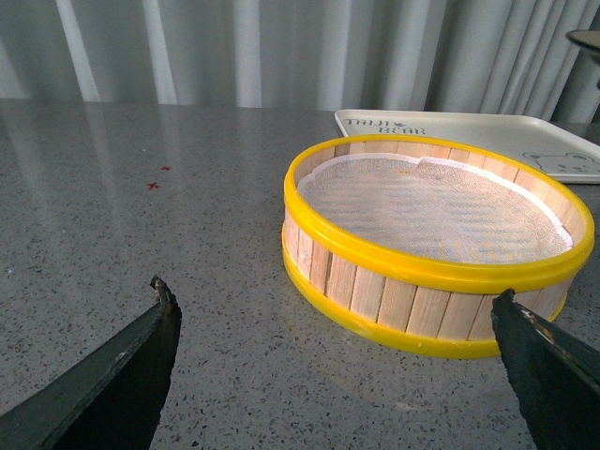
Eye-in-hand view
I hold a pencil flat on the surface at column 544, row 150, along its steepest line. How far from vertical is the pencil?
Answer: 89°
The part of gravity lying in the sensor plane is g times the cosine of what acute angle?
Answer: 31°
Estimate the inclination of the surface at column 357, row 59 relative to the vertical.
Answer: 3°
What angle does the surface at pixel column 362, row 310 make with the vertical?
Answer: 1°
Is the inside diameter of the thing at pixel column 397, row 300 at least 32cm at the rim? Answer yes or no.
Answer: no
